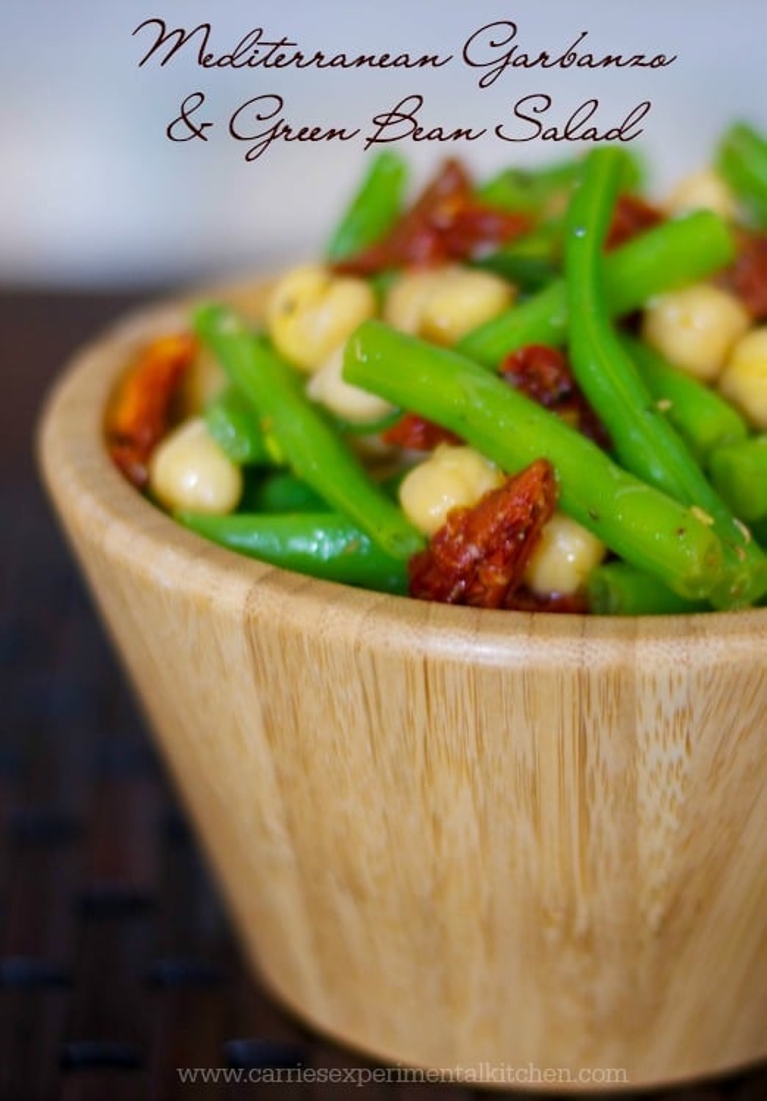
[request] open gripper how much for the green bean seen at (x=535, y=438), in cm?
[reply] It's about 0.8 cm across.
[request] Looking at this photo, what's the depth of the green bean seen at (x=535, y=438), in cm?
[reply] It's roughly 24.5 cm from the lens.
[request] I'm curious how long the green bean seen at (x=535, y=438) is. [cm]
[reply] I'd say 5.0 cm.
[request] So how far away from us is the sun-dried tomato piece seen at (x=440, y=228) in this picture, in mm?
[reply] About 290 mm from the camera.
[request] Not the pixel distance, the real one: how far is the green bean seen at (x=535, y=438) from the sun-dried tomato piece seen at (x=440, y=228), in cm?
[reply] ~5.5 cm
